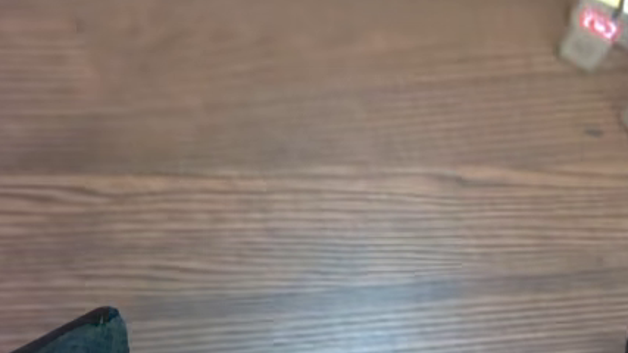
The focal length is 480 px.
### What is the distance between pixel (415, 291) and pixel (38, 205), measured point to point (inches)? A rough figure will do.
About 7 inches.

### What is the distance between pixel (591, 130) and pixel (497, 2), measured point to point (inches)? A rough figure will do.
About 6 inches.

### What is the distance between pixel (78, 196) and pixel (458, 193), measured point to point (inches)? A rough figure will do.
About 8 inches.

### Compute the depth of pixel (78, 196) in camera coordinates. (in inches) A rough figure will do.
About 10 inches.

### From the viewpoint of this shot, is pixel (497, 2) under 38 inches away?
Yes.

